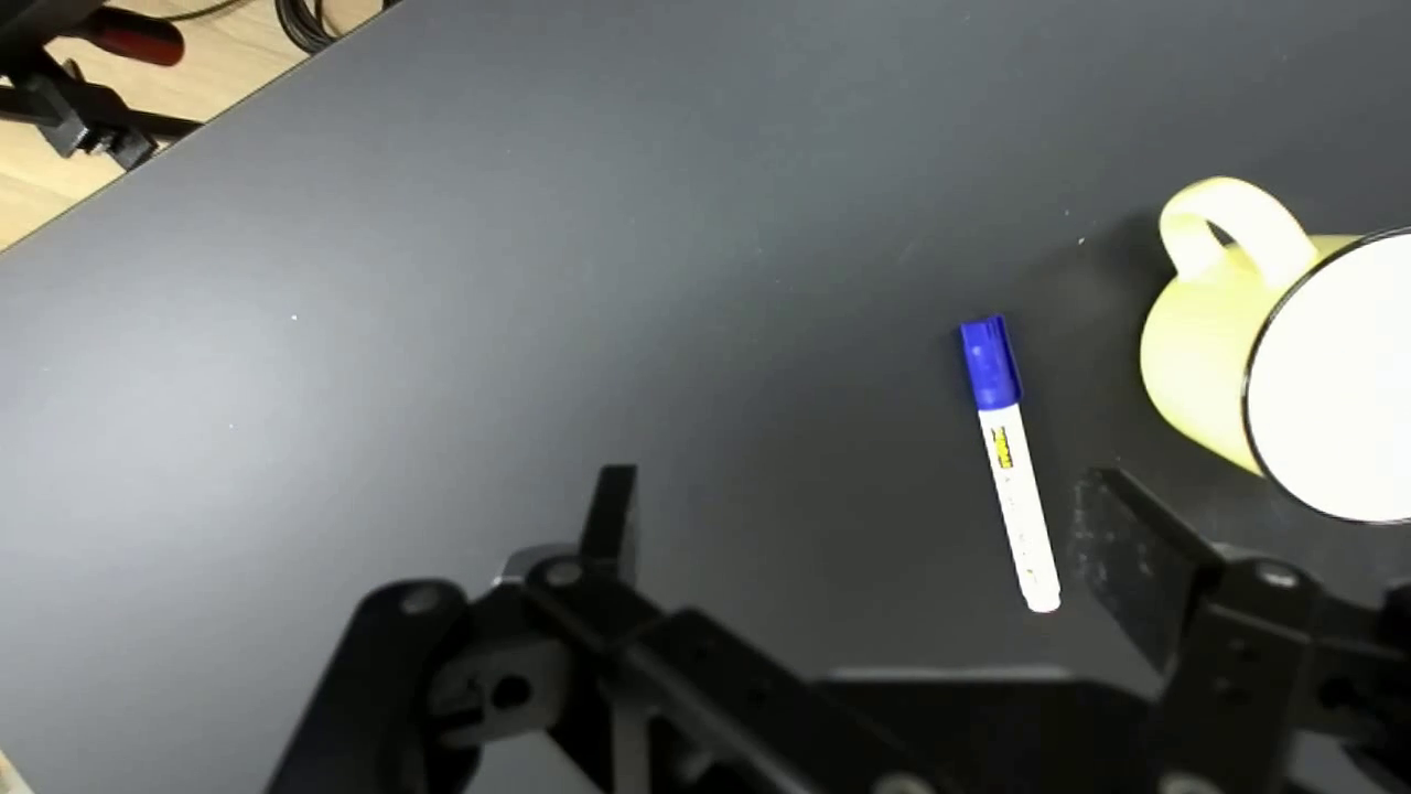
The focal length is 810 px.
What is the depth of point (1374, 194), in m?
0.32
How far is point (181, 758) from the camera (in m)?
0.41
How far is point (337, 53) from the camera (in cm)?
32.9
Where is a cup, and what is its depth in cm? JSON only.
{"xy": [1285, 363], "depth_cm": 25.0}
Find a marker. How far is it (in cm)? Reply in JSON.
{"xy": [1013, 469], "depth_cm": 33.8}
